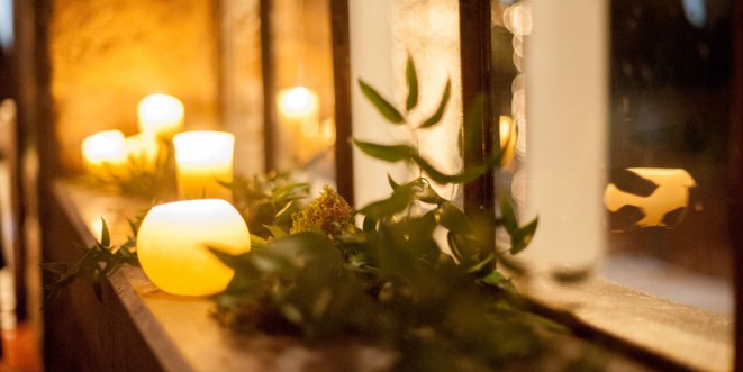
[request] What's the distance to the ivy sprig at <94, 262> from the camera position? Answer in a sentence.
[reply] The camera is separated from the ivy sprig at <94, 262> by 101.0 cm.
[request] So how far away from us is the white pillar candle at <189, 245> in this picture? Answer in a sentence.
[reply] The camera sees the white pillar candle at <189, 245> at a depth of 94.0 cm.
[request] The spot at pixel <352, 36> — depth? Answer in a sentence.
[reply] From the viewpoint of this photo, the spot at pixel <352, 36> is 126.6 cm away.
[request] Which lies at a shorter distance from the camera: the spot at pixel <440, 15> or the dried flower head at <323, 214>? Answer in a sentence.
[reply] Checking the spot at pixel <440, 15> against the dried flower head at <323, 214>, the one with less depth is the dried flower head at <323, 214>.
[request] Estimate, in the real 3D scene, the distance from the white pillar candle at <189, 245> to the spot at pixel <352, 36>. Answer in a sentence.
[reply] In the real scene, the white pillar candle at <189, 245> and the spot at pixel <352, 36> are separated by 41.7 cm, point to point.
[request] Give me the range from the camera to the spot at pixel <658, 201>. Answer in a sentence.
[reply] The spot at pixel <658, 201> appears at a camera distance of 105.6 cm.
